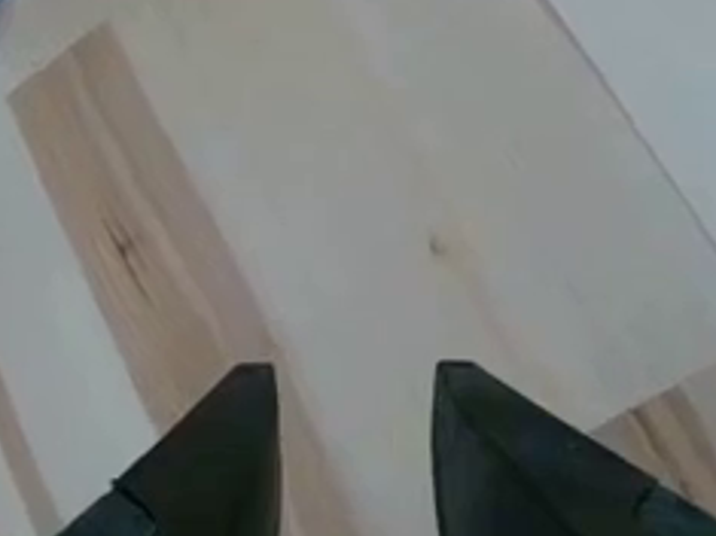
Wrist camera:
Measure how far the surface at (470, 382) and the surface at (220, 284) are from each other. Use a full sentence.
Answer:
The distance of the surface at (470, 382) from the surface at (220, 284) is about 148 mm.
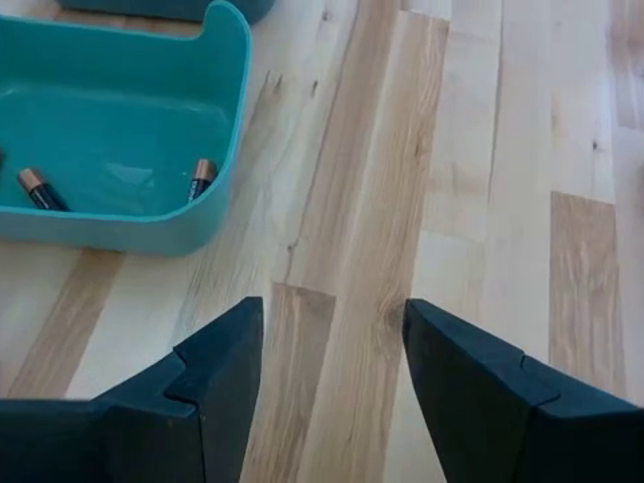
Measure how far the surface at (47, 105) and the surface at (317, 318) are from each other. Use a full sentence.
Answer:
The distance of the surface at (47, 105) from the surface at (317, 318) is about 236 mm.
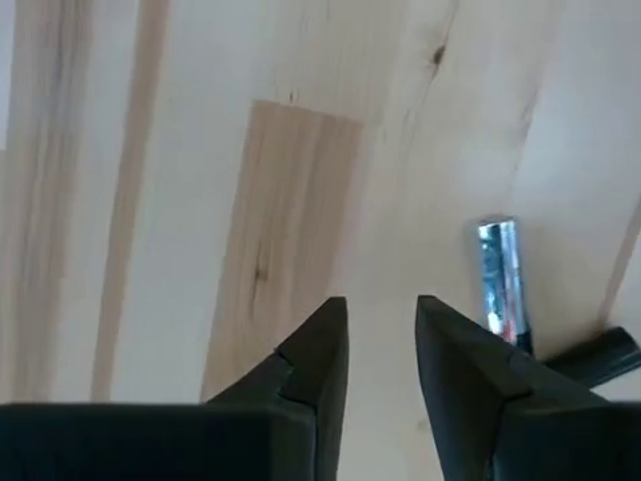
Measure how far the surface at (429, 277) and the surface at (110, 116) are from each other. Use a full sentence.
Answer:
The distance of the surface at (429, 277) from the surface at (110, 116) is about 124 mm.
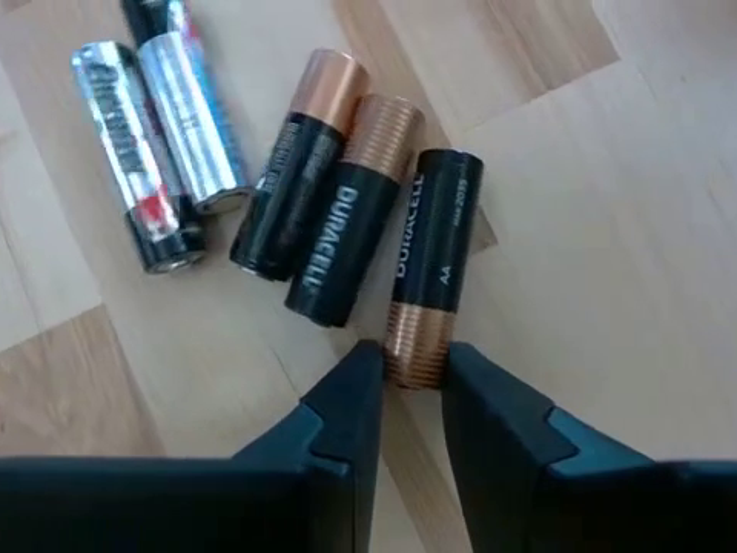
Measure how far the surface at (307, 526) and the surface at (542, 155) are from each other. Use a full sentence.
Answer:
The distance of the surface at (307, 526) from the surface at (542, 155) is about 98 mm.
